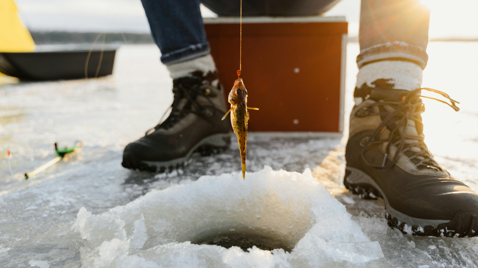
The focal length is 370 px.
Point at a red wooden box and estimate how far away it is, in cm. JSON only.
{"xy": [284, 69], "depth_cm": 108.3}
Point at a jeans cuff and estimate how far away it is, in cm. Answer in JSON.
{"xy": [394, 53], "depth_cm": 67.4}
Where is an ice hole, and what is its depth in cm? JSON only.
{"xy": [245, 239], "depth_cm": 60.8}
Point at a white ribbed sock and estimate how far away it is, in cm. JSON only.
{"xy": [391, 74], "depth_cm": 67.6}
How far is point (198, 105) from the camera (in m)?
0.904
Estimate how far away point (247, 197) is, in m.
0.642
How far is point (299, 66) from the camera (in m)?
1.080
